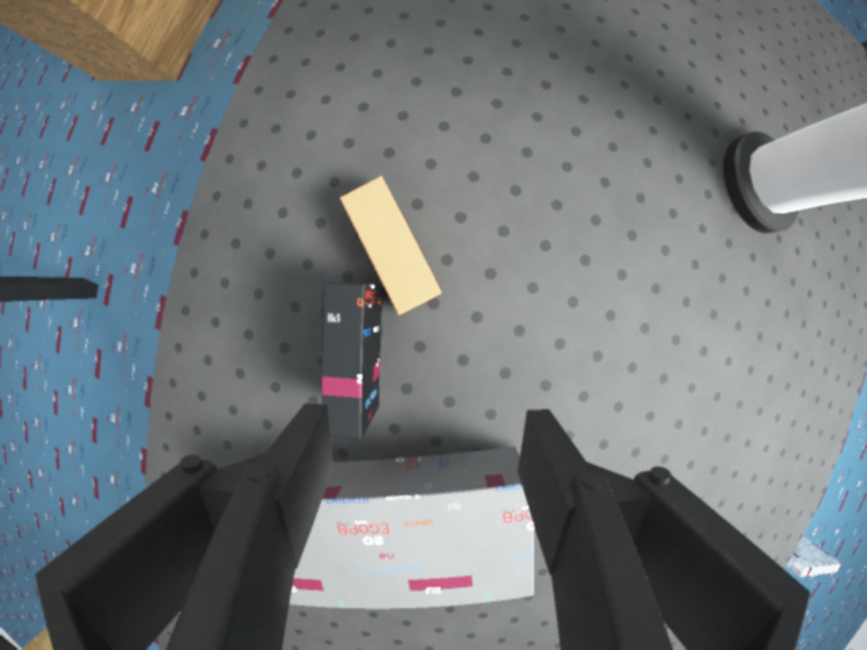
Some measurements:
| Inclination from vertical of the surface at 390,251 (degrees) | 90 |
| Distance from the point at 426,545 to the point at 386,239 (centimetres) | 18.9 |
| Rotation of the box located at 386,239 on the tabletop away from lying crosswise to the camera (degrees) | 63 |
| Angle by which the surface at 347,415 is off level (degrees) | 0 |
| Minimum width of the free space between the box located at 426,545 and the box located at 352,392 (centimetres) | 4.0 |
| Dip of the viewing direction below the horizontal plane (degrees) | 86 |
